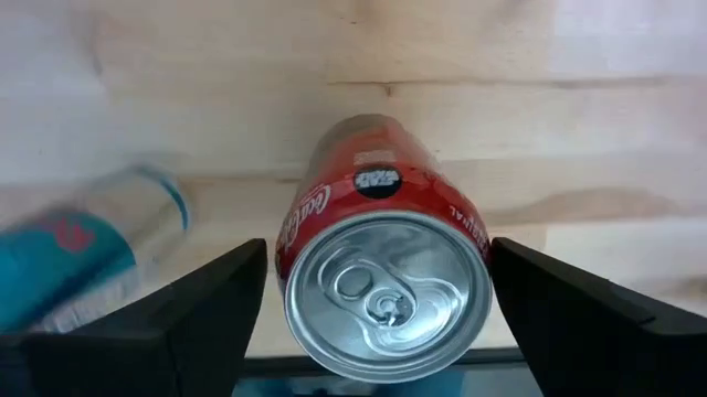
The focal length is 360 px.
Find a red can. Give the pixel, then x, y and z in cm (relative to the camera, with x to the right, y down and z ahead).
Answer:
(381,277), at (0.7, 2.1, 9.6)

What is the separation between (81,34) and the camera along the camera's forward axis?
7.22 inches

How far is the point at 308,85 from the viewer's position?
0.192 meters

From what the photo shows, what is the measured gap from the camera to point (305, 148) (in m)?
0.205

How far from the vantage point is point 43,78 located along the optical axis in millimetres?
192

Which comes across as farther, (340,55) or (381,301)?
(340,55)

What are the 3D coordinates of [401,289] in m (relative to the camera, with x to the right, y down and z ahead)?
(0.013, 0.025, 0.097)

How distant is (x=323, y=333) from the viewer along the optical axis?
10.1cm

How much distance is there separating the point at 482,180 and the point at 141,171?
0.195 meters

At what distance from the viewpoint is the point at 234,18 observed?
0.180m

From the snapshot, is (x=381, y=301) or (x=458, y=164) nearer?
(x=381, y=301)

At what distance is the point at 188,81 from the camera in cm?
19.2

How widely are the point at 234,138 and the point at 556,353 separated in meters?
0.182

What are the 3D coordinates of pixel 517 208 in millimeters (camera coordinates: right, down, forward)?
(99, 7, 217)

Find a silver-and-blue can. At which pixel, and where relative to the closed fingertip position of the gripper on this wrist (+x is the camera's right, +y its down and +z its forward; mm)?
(94, 248), offset (-111, 1, 28)

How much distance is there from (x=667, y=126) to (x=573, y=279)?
7.31 inches

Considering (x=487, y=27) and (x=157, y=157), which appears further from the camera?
(x=157, y=157)

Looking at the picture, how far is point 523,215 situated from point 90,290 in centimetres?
22.0

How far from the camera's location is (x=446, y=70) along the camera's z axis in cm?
18.9
